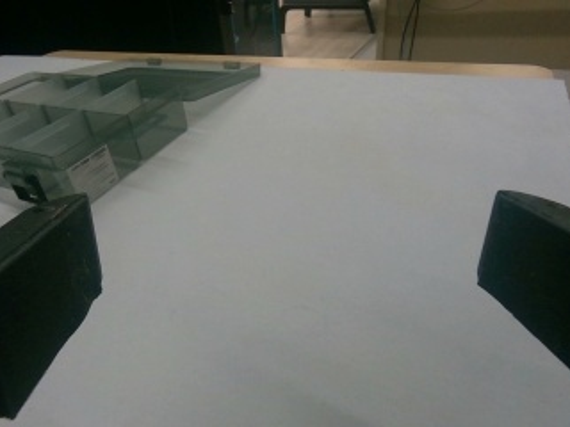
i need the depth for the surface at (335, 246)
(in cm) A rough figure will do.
21 cm.
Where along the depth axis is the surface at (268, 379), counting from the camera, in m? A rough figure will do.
0.15 m.
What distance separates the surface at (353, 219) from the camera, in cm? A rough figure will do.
22 cm.
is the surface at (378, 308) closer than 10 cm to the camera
No.
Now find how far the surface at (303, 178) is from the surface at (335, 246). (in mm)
69 mm.
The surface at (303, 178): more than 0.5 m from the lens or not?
No.
